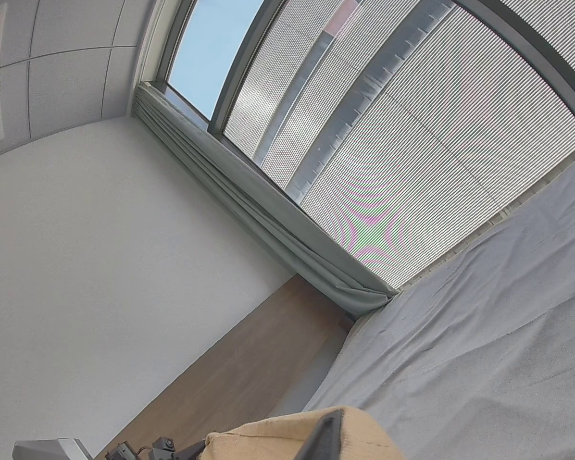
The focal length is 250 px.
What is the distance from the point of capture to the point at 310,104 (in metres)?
1.317

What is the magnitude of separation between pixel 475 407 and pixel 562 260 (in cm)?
37.5

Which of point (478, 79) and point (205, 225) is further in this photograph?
point (205, 225)

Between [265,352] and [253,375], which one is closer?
[253,375]

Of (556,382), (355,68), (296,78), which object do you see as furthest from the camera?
(296,78)

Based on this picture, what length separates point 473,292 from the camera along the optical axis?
0.567m

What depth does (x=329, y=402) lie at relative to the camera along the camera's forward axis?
73.3cm

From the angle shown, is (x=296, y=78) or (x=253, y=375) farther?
(x=296, y=78)

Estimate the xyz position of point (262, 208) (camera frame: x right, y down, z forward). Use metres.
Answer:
(-0.146, -0.128, 1.503)

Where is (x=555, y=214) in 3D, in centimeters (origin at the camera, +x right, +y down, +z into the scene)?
(74.2, -9.1, 45.8)

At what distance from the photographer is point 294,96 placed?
136.9 cm

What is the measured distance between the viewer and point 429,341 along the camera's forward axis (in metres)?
0.561

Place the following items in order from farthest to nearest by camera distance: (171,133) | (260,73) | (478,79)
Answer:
(171,133) > (260,73) > (478,79)

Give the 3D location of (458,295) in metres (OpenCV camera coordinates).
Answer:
(0.525, 0.187, 0.630)

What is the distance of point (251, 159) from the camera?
5.514ft

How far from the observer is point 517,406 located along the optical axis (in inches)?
7.65

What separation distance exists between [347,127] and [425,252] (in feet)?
2.469

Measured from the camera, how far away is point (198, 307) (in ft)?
3.886

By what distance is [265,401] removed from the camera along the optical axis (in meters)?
0.929

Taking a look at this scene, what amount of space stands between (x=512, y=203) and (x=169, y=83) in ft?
8.652

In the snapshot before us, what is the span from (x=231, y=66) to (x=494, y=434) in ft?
6.506

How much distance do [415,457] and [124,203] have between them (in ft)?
5.834

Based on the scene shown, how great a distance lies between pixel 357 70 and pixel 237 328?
1.377 meters
